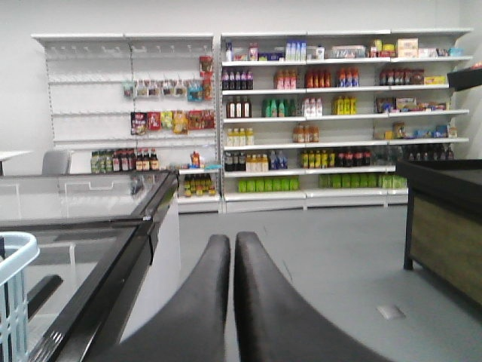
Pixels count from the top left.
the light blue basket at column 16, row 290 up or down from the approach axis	Down
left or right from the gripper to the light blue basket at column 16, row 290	Left
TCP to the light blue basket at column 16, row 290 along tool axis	9 in
